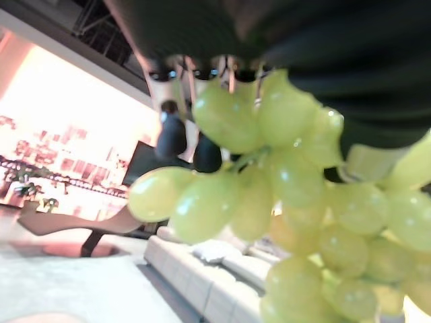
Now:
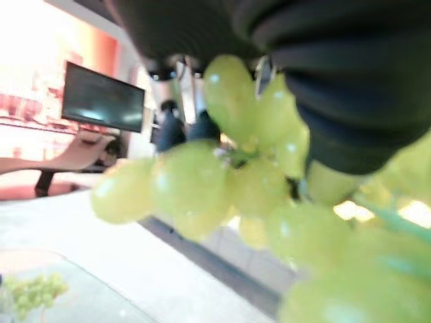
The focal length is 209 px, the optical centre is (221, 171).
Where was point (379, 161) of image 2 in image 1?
on the gripper
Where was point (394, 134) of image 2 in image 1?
on the gripper
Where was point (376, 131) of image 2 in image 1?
on the gripper
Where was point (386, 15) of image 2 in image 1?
on the gripper
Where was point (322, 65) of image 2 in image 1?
on the gripper
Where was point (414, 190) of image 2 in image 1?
out of view
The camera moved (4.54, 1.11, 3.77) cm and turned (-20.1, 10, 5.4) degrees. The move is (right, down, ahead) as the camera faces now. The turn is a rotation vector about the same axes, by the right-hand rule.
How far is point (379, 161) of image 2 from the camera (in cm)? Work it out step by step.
Match in image 1: it moves with the camera, so can't triangulate
Estimated depth ≈ 5.3 cm
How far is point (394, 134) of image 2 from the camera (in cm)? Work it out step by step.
Match in image 1: it moves with the camera, so can't triangulate
Estimated depth ≈ 4.8 cm
